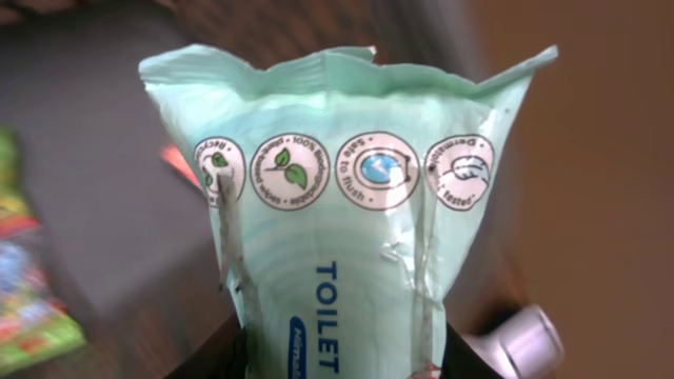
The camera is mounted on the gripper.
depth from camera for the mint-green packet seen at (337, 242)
3 in.
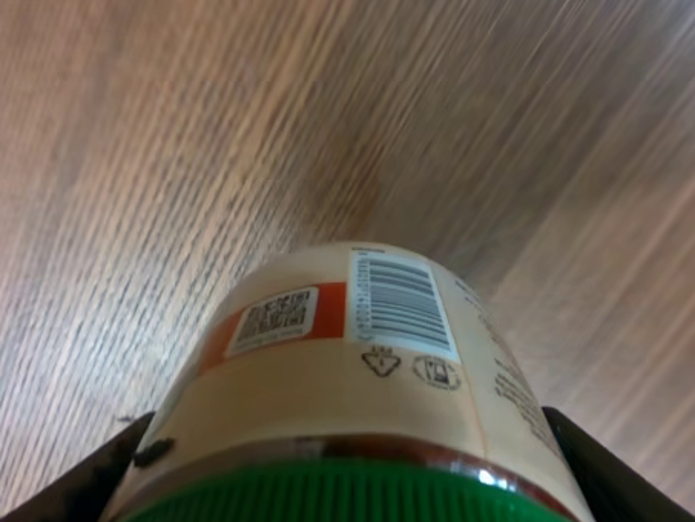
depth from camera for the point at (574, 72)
6 in.
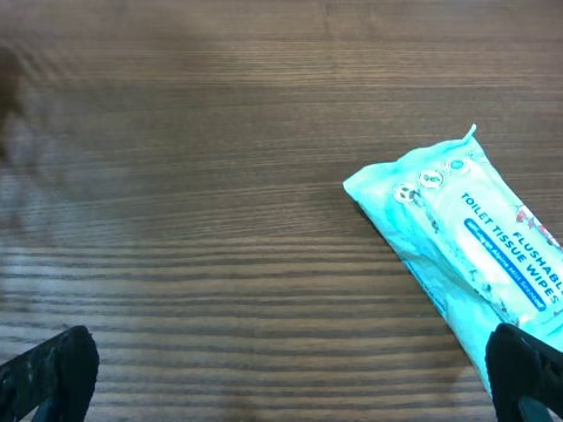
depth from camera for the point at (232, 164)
9 in.
